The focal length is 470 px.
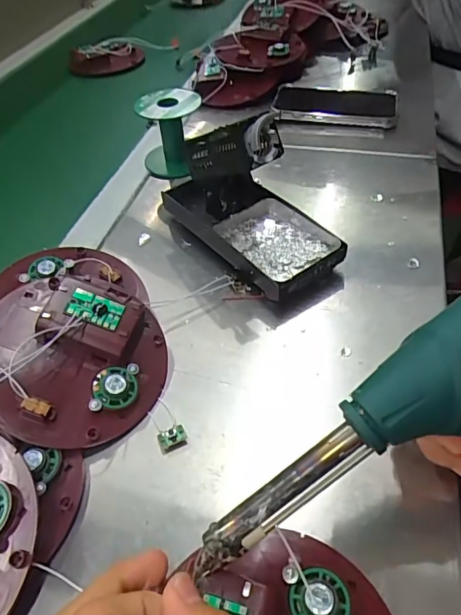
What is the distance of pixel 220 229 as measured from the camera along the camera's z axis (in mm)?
406

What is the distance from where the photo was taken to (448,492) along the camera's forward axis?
0.28 meters

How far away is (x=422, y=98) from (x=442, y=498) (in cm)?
76.8

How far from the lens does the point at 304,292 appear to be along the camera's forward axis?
368 mm

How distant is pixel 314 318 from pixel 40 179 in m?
0.95

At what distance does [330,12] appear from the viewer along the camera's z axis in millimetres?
719

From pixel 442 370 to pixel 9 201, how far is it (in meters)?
1.13

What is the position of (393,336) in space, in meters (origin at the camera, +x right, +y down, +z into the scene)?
(0.119, 0.021, 0.338)

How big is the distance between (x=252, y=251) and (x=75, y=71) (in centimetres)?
53.7

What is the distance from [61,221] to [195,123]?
686mm

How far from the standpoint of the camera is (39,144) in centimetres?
101.4

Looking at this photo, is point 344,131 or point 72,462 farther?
point 344,131

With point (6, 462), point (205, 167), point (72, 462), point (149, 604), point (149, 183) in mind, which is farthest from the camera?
point (149, 183)

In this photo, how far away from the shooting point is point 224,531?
20.3cm

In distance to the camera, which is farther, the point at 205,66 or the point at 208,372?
the point at 205,66

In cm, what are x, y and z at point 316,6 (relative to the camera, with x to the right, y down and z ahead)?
(12.9, -45.2, 70.0)

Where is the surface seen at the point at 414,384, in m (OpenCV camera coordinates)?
(0.076, 0.032, 0.191)

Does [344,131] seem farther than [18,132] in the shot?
No

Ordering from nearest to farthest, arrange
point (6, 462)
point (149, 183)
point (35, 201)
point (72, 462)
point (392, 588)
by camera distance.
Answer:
point (6, 462) → point (72, 462) → point (392, 588) → point (149, 183) → point (35, 201)

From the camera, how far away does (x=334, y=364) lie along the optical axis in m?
0.33

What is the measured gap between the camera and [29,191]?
3.606 feet

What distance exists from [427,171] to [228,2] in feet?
2.04

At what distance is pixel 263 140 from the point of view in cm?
35.5
